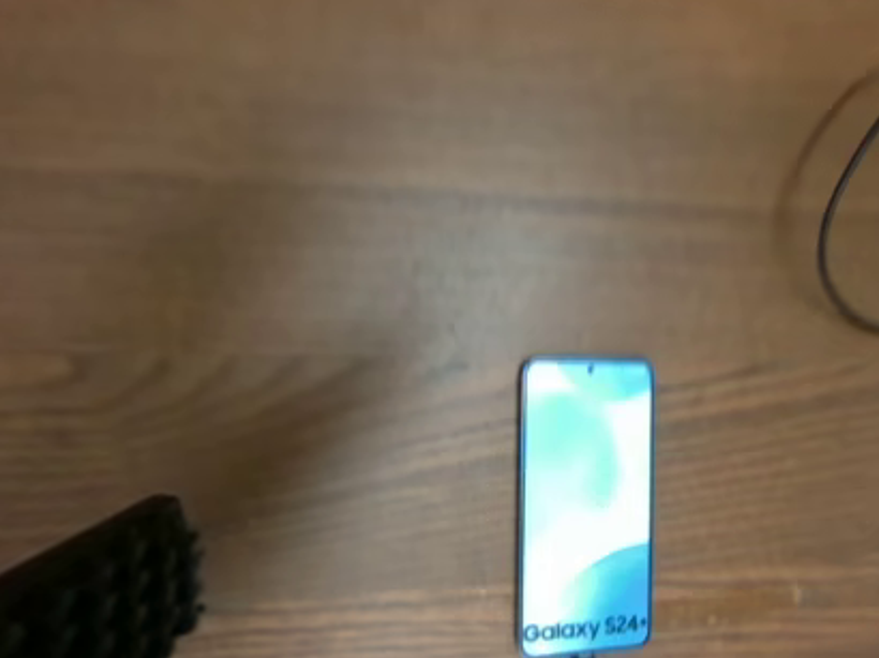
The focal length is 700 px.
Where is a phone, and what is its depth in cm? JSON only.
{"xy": [588, 410], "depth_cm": 37.9}
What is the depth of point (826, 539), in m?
0.424
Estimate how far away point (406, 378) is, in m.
0.363
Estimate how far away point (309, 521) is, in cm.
34.8
